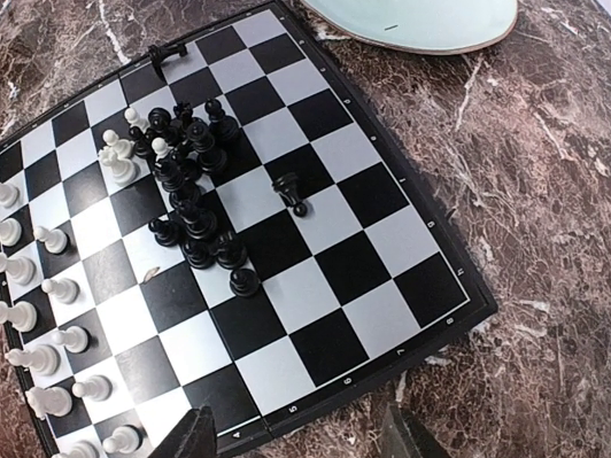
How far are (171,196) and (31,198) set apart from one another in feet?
0.385

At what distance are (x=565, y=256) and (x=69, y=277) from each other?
31.9 cm

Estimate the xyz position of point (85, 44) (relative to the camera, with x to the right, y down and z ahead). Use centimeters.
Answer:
(-20.4, -17.2, 29.9)

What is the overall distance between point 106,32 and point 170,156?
0.201 metres

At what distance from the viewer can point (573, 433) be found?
0.611ft

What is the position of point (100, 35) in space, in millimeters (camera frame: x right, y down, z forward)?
(-190, -181, 302)

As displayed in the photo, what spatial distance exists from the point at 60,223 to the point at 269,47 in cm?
18.9

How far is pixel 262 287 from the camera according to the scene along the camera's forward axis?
208mm

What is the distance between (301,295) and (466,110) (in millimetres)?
177

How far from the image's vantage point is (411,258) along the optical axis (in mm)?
210

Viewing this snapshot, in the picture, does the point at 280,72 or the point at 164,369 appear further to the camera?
the point at 280,72

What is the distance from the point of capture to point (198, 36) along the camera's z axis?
270mm

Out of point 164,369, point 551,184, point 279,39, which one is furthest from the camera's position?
point 279,39

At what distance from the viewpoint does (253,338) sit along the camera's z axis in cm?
19.9

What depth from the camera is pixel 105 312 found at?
8.06 inches

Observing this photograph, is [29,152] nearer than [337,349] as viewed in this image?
No

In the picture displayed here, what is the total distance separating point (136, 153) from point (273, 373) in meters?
0.157

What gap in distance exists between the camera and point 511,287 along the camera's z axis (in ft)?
0.717

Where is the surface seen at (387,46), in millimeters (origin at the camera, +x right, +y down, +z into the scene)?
(58, -128, 253)

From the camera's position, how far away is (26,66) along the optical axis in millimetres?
298

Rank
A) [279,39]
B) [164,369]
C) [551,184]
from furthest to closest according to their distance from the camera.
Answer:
[279,39]
[551,184]
[164,369]

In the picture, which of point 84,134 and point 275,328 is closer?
point 275,328

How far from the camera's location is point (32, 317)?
0.199m
